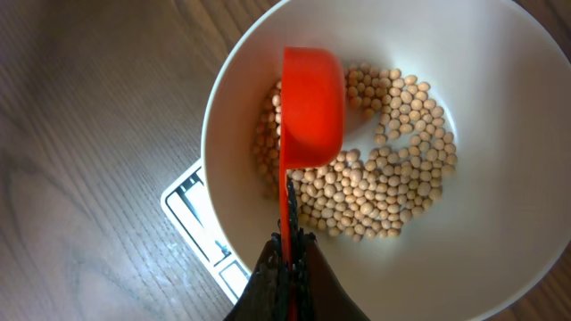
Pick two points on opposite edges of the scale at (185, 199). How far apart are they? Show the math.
True size ~ 10.6 cm
Edges: (179, 178), (231, 301)
Apparent size = sqrt((231 - 179)**2 + (301 - 178)**2) = 134 px
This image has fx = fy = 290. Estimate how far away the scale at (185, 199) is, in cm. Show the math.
Depth = focal length * true size / apparent size = 290 * 10.6 / 134 = 22.9 cm
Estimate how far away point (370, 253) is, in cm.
18.1
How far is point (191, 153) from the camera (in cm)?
24.5
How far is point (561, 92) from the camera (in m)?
0.122
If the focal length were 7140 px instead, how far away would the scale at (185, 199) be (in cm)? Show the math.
Depth = focal length * true size / apparent size = 7140 * 10.6 / 134 = 564.8 cm
